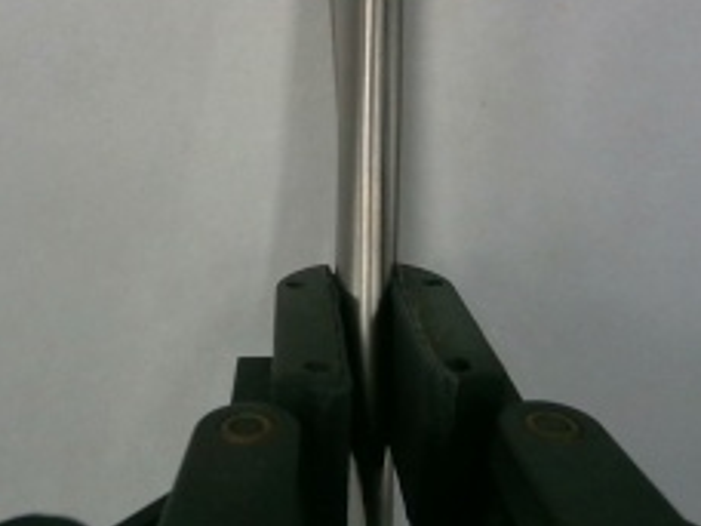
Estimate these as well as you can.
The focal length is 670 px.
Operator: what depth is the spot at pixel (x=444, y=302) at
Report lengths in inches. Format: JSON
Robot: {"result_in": 3.6}
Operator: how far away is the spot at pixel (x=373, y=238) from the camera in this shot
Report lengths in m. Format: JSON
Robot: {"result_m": 0.100}
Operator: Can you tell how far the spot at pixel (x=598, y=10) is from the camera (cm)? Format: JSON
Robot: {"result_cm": 11.8}
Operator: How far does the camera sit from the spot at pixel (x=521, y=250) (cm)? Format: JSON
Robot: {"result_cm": 12.0}
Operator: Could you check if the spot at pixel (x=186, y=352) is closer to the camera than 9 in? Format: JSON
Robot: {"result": true}
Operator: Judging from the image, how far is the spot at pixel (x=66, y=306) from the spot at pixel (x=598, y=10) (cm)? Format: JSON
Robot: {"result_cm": 10.9}
